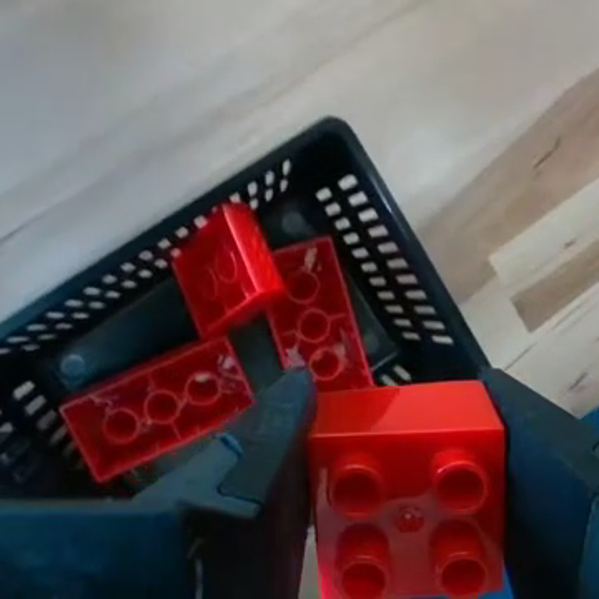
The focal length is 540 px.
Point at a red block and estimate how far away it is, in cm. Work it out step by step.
Location: (406, 483)
Edge pixels: (313, 490), (504, 490)
Size in pixels = 504 - 313 = 191 px
Physical size ≈ 3.1 cm
Distance = focal length · physical size / size in pixels = 540 · 3.1 / 191 = 8.8 cm
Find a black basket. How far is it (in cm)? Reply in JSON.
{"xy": [361, 233], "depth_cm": 20.7}
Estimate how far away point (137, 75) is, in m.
0.209
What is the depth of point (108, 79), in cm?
20.6
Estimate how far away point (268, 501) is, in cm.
6.6
